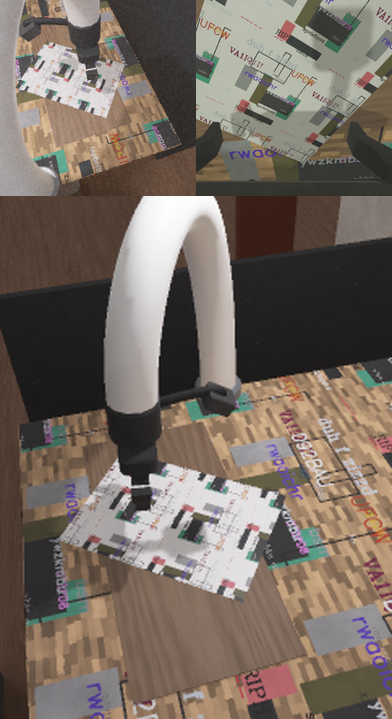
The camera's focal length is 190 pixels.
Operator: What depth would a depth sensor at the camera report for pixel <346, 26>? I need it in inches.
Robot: 7.6
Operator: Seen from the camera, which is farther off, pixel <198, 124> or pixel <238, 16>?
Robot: pixel <198, 124>
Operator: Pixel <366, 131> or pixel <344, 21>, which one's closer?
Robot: pixel <344, 21>
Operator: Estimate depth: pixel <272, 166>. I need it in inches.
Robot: 12.1
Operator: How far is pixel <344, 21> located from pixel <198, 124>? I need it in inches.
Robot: 8.8
